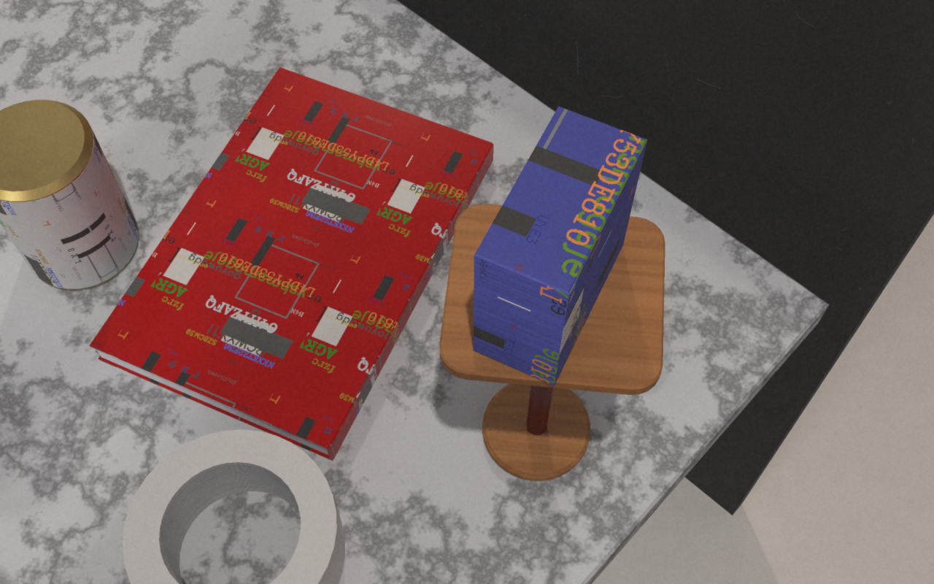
**I'd like to know which is nearer the camera: the box at <554, 244> or the book at <298, 260>. Tell me briefly.**
The box.

**Say the depth of the spot at pixel <511, 354>. I need it in cm. Tell me briefly.**
It's roughly 49.4cm from the lens.

**Which has the larger depth value, the can at <62, 196> or the spot at pixel <425, 16>? Tell me briefly.**
The spot at pixel <425, 16> is more distant.

